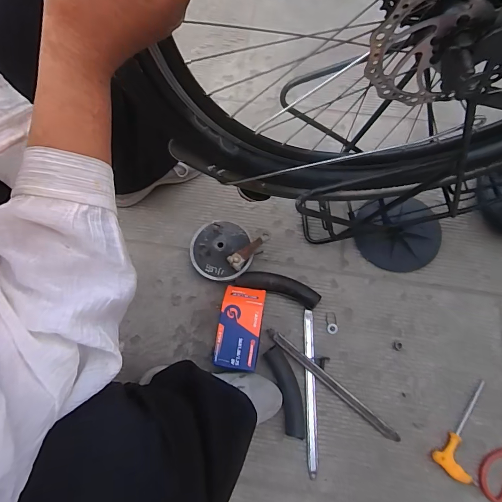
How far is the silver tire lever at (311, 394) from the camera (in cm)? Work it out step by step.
Edge pixels: (307, 309), (313, 479)
Actual span parallel to the image plane ≈ 31.1 cm
Span in the image = √((313 − 307)² + (479 − 309)²) = 170 px
Focal length ≈ 340 px
Distance = focal length × actual span / span in the image = 340 × 31.1 / 170 = 62.2 cm
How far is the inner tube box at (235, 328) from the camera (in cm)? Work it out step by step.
Edge pixels: (244, 287), (233, 370)
Actual span parallel to the image plane ≈ 15.8 cm
Span in the image = √((244 − 233)² + (370 − 287)²) = 84 px
Distance = focal length × actual span / span in the image = 340 × 15.8 / 84 = 64.0 cm
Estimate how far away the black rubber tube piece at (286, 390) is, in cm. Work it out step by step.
Edge pixels: (273, 345), (301, 440)
Actual span parallel to the image plane ≈ 18.0 cm
Span in the image = √((301 − 273)² + (440 − 345)²) = 99 px
Distance = focal length × actual span / span in the image = 340 × 18.0 / 99 = 61.8 cm
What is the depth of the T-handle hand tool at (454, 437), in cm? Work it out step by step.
Edge pixels: (481, 380), (469, 484)
Actual span parallel to the image plane ≈ 18.2 cm
Span in the image = √((481 − 469)² + (484 − 380)²) = 105 px
Distance = focal length × actual span / span in the image = 340 × 18.2 / 105 = 58.9 cm
